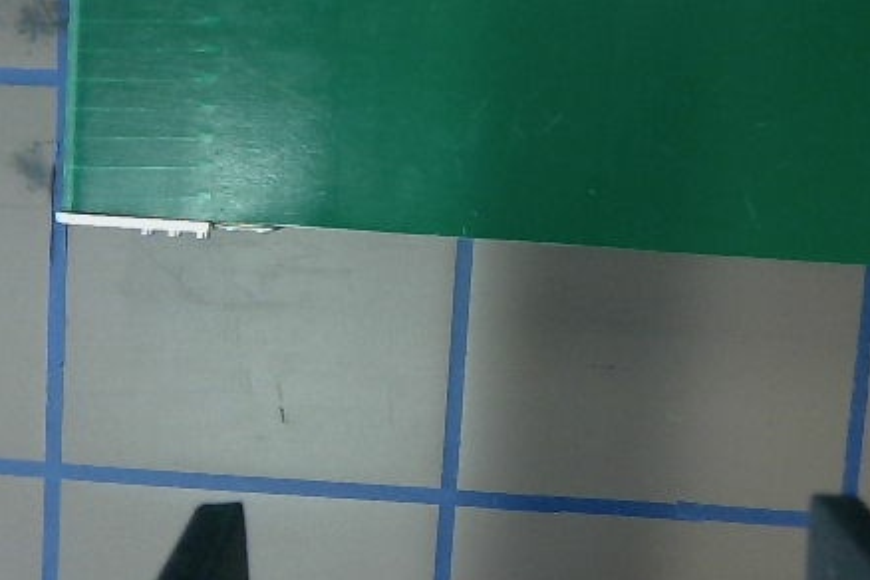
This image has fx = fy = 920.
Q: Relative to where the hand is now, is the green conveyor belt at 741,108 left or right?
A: right
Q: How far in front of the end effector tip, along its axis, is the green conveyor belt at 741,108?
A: 0.313 m
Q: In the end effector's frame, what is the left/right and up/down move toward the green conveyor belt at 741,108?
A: right by 0.136 m; up by 0.066 m
